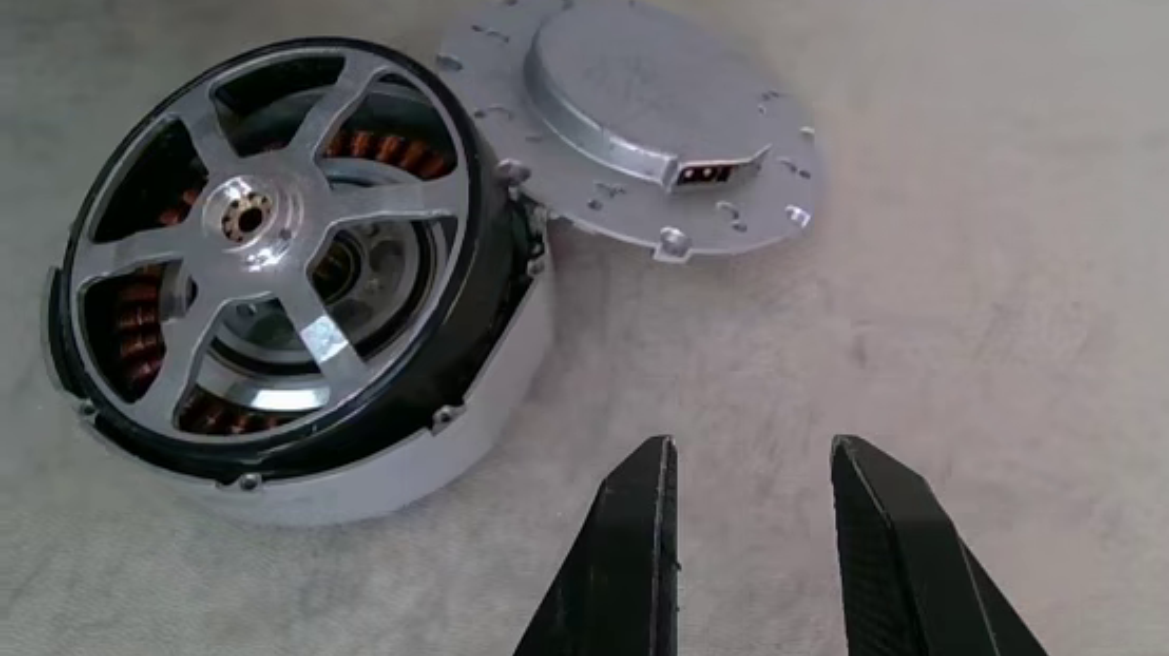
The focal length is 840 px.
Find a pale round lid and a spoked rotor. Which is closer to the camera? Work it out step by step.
Pale round lid: pixel (642, 100), depth ≈ 17.8 cm
Spoked rotor: pixel (271, 230), depth ≈ 13.9 cm
Compare the depths: 13.9 < 17.8
Closer to the camera: spoked rotor
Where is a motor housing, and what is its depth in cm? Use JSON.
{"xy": [412, 452], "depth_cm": 14.0}
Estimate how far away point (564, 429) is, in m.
0.173
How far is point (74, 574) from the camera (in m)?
0.155
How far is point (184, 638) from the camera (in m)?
0.150
